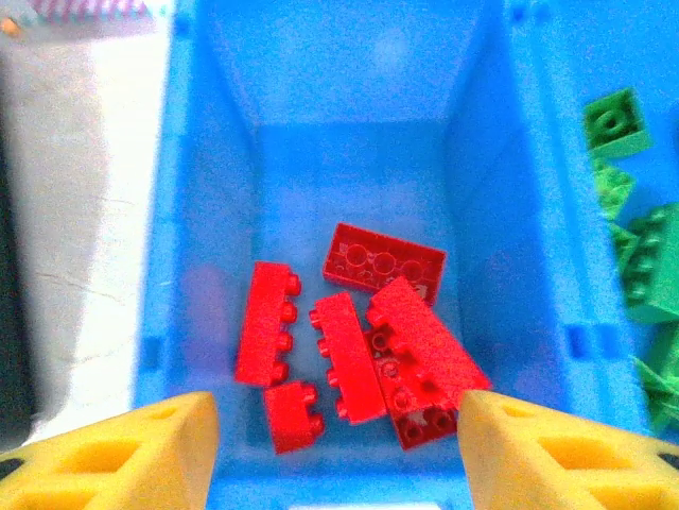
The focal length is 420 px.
Prompt: If I want the fingers aimed exactly at the blue tray at pixel <420, 121>, how do I shift them without going forward?
Response: 5.8 cm right, 3.1 cm up

Prompt: If I want the fingers aimed exactly at the green lego at pixel <616, 133>, how do I shift them without going forward?
Response: 17.5 cm right, 2.9 cm up

Prompt: Looking down the gripper's axis, how far ahead of the tips is the red lego at pixel <366, 259>?
Response: 14.2 cm

Prompt: You're trying to reach the red lego at pixel <366, 259>. Move left or right?
Response: right

Prompt: Camera distance of the green lego at pixel <616, 133>?
Response: 25.6 cm

Prompt: Would a 40 cm advance of the TCP along its approach vector fall short of the blue tray at pixel <420, 121>? Reply YES or NO.
Response: NO

